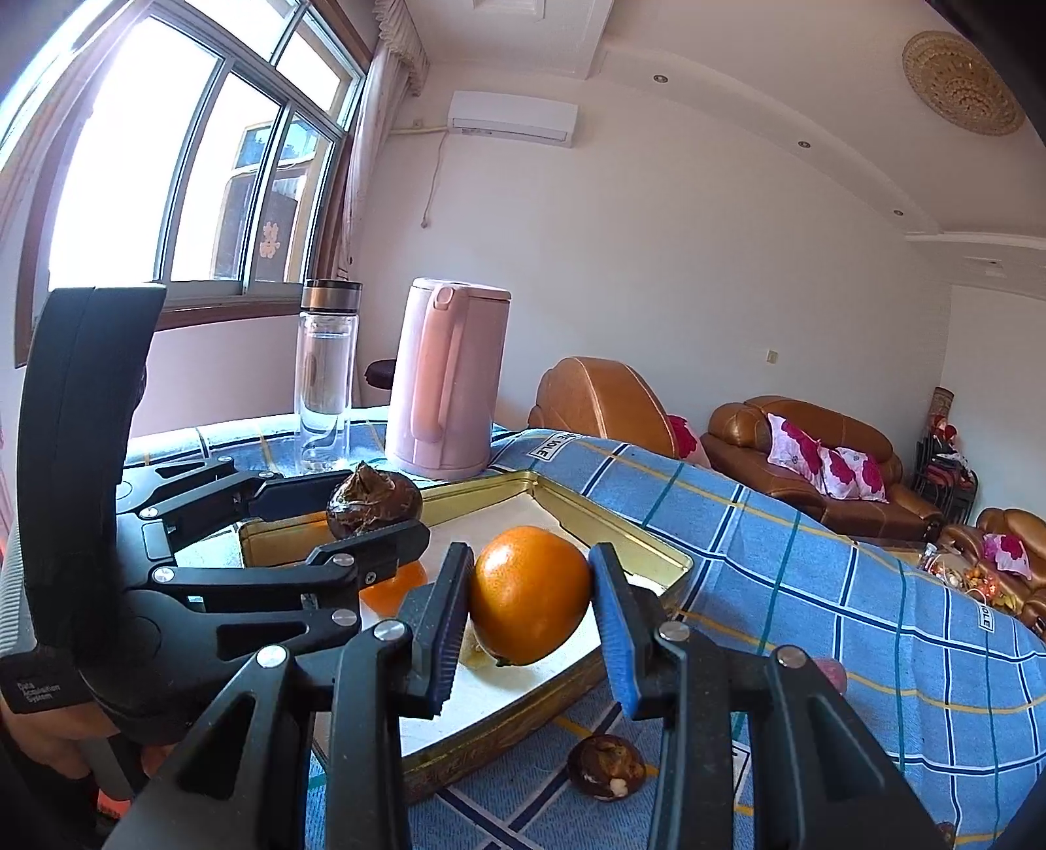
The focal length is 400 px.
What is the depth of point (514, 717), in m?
0.150
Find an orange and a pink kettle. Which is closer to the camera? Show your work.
Orange: at (531, 582), depth ~ 9.8 cm
Pink kettle: at (452, 340), depth ~ 38.2 cm
Depths: 9.8 < 38.2
Answer: orange
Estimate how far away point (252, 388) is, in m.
1.372
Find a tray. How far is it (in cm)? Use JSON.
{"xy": [470, 742], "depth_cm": 13.3}
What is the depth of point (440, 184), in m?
2.081
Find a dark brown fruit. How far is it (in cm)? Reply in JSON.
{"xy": [372, 500], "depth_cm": 15.6}
